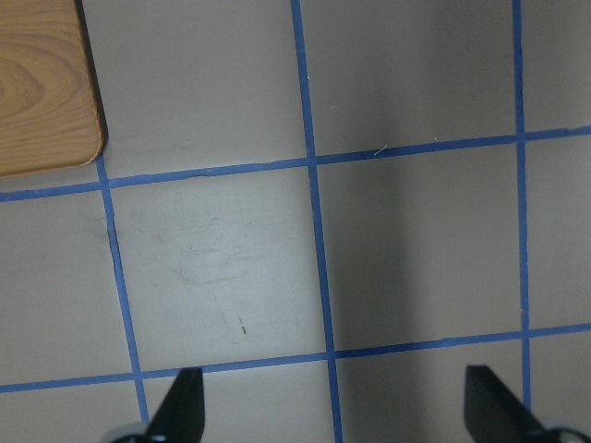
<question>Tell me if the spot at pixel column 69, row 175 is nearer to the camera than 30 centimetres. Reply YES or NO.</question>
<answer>NO</answer>
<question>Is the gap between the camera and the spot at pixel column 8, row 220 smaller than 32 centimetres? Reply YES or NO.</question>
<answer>NO</answer>
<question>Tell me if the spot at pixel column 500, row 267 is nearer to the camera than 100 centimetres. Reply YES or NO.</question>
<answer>YES</answer>
